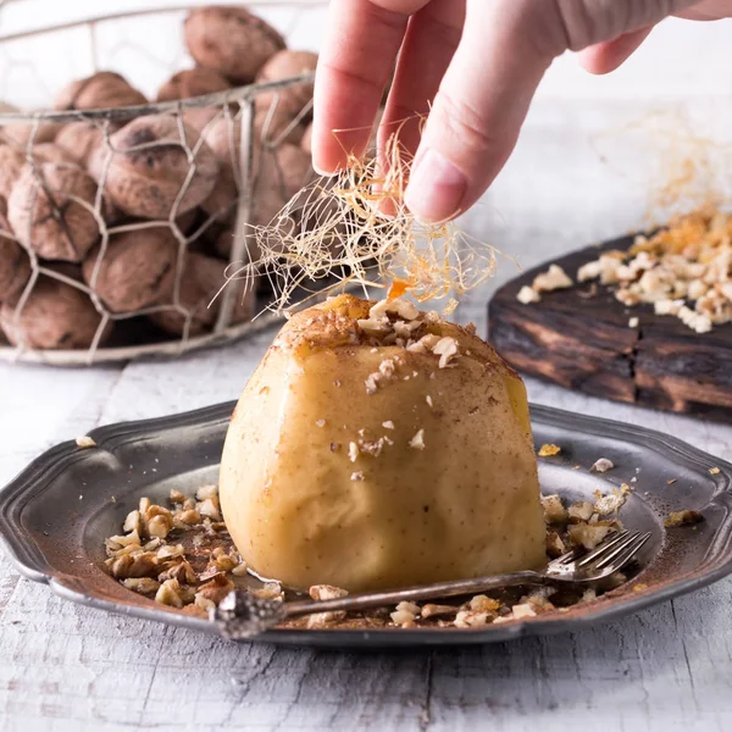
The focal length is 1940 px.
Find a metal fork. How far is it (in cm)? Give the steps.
Location: (559, 571)
Edges: (211, 619), (650, 534)
Apparent size = √((650 − 211)² + (619 − 534)²) = 447 px
Real size ≈ 10.5 cm
Depth = focal length × real size / apparent size = 1940 × 10.5 / 447 = 45.6 cm
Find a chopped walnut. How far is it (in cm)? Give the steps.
Location: (587, 534)
Edges: (569, 534), (611, 530)
Apparent size = √((611 − 569)² + (534 − 530)²) = 42 px
Real size ≈ 1.1 cm
Depth = focal length × real size / apparent size = 1940 × 1.1 / 42 = 50.8 cm
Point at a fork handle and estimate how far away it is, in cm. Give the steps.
Location: (412, 593)
Edges: (286, 610), (547, 578)
Apparent size = √((547 − 286)² + (610 − 578)²) = 263 px
Real size ≈ 6.1 cm
Depth = focal length × real size / apparent size = 1940 × 6.1 / 263 = 45.0 cm
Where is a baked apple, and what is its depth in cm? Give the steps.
Location: (381, 454)
Edges: (229, 430), (537, 478)
Apparent size = √((537 − 229)² + (478 − 430)²) = 312 px
Real size ≈ 7.7 cm
Depth = focal length × real size / apparent size = 1940 × 7.7 / 312 = 47.9 cm
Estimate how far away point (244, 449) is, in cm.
49.4
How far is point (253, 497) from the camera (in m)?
0.48
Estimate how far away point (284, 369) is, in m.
0.49
